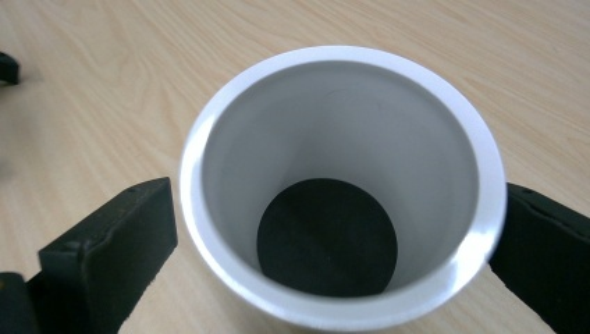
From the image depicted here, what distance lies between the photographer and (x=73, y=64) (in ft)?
0.830

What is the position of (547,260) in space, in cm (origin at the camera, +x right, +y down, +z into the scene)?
(5.6, 2.1, 6.6)

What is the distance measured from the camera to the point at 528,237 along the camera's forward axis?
0.070 m

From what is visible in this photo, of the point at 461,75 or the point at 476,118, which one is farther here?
the point at 461,75

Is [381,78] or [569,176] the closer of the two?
[381,78]

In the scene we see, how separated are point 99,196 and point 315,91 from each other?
15.9 cm

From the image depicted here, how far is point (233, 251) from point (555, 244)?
7.2 cm

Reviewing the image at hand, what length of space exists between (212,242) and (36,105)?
9.77 inches

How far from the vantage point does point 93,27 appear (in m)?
0.276

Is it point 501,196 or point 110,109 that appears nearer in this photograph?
point 501,196

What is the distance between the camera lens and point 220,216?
0.312 ft

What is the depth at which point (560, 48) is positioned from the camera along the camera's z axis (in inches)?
9.11

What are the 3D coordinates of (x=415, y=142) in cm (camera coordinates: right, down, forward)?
(4.4, -0.9, 11.1)

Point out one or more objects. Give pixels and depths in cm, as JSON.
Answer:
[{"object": "cup", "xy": [341, 139], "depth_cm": 13.3}]

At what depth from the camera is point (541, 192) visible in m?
0.174

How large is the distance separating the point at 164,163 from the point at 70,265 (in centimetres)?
16.0

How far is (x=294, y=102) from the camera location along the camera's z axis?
114 millimetres

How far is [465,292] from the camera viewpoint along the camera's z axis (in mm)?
151
